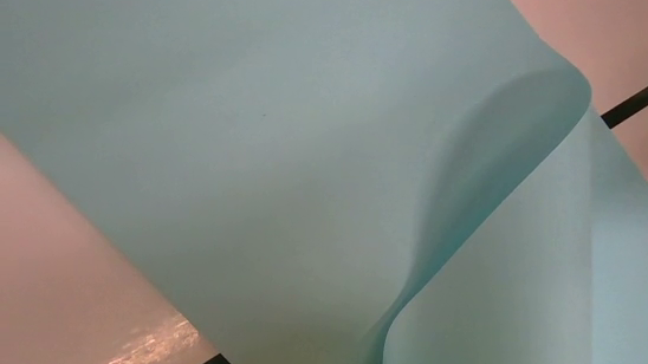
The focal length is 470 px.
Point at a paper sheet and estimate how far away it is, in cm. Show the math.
Pixel: (290, 131)
Opposite edges: (226, 354), (541, 42)
Size in the image = √((541 − 226)² + (354 − 42)²) = 443 px
Real size ≈ 9.6 cm
Depth = focal length × real size / size in the image = 470 × 9.6 / 443 = 10.2 cm
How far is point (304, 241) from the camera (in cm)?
9.3
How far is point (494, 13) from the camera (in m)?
0.10
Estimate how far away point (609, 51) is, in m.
0.11
